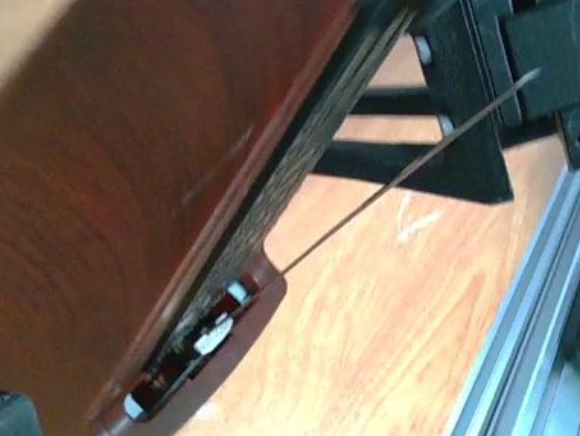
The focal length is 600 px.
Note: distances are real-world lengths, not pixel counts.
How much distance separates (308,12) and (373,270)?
9.96 inches

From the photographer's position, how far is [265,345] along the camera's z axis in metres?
0.262

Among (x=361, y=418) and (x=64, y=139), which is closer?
(x=64, y=139)

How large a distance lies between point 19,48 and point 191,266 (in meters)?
0.212

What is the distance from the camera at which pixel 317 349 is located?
0.903 feet

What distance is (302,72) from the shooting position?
7.7 centimetres

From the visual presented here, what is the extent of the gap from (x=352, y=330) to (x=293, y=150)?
0.682ft

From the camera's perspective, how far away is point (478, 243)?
14.70 inches

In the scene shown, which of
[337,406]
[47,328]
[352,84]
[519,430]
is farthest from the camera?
[519,430]

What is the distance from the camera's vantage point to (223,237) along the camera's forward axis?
0.348ft

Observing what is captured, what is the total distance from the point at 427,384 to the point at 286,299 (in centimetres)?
8.7

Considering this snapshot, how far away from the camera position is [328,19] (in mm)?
71

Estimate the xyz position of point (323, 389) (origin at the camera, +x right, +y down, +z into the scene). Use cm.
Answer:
(1.5, 7.7, 26.7)

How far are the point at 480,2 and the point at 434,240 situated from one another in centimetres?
22.6

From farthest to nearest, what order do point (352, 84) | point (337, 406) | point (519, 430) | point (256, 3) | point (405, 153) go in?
point (519, 430) > point (337, 406) > point (405, 153) > point (352, 84) > point (256, 3)

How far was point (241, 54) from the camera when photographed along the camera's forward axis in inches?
3.11

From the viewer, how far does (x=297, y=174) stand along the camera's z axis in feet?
0.416

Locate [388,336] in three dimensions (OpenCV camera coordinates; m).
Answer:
(0.050, 0.060, 0.300)

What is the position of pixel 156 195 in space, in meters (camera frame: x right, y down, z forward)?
(-0.022, -0.004, 0.098)

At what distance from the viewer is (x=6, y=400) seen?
0.090 m

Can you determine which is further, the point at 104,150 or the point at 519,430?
the point at 519,430

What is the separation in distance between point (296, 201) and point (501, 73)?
0.571ft
